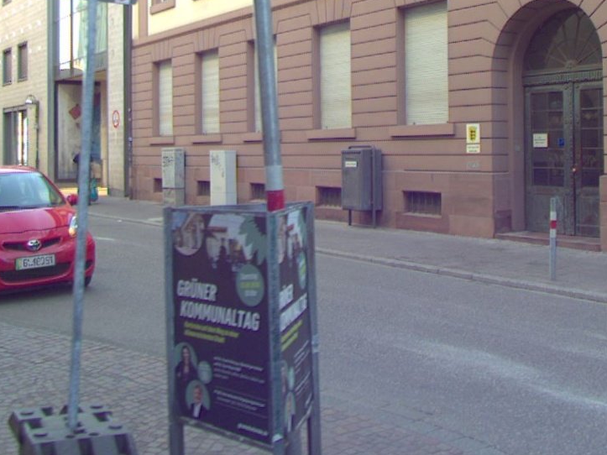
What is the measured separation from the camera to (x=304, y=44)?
1794cm

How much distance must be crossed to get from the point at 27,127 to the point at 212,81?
15.7m

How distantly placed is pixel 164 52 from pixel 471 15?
11861 mm

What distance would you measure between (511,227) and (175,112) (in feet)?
39.3

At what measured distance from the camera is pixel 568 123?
44.0ft

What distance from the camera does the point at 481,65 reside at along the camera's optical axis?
13.9 metres

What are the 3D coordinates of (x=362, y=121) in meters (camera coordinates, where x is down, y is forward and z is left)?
(-2.03, 16.52, -1.16)

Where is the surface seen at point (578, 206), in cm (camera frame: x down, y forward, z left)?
(-33, 1338, -432)

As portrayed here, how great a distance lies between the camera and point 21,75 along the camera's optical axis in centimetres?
3558

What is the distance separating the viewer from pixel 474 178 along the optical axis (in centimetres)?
1421

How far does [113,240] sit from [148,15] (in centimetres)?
1177

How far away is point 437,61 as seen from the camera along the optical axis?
15028 mm

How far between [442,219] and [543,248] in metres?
2.76

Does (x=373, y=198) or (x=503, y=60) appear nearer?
(x=503, y=60)

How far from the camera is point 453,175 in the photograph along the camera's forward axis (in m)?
14.5

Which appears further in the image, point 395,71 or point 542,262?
point 395,71

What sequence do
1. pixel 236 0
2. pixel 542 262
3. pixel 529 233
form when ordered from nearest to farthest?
pixel 542 262 < pixel 529 233 < pixel 236 0

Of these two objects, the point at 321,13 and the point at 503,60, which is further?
the point at 321,13

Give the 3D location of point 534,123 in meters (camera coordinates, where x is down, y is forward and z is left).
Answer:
(-1.67, 13.97, -3.83)

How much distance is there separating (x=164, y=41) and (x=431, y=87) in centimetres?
1073

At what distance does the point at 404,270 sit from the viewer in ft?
36.5

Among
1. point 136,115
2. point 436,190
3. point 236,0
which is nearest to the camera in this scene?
point 436,190

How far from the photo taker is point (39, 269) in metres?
9.15
